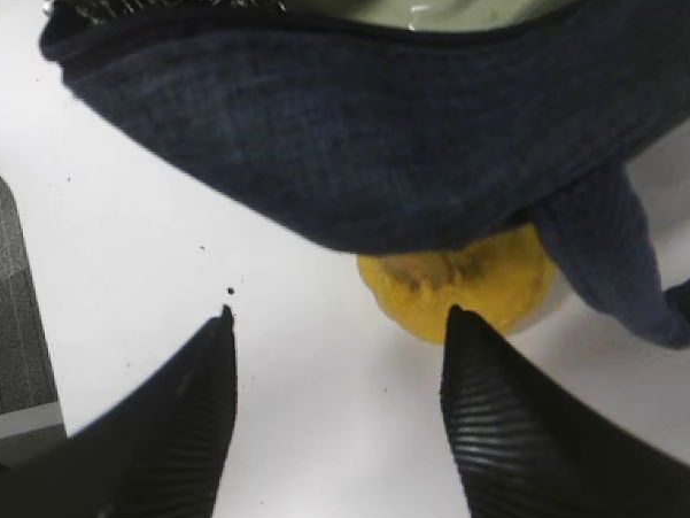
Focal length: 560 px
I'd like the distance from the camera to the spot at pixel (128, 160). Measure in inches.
11.0 inches

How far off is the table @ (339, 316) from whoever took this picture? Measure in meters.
0.227 meters

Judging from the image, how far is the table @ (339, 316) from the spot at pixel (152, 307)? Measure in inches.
3.4 inches

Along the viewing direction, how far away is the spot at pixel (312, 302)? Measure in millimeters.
231 millimeters

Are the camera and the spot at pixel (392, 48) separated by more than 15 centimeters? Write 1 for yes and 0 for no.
0

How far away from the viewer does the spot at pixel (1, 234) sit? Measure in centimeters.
137.2 centimeters

